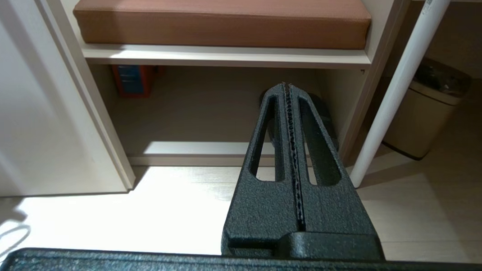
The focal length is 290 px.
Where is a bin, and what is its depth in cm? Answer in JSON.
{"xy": [439, 87], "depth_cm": 83.6}
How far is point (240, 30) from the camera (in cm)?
68.0
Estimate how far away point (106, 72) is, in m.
0.98
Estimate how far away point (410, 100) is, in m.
0.89
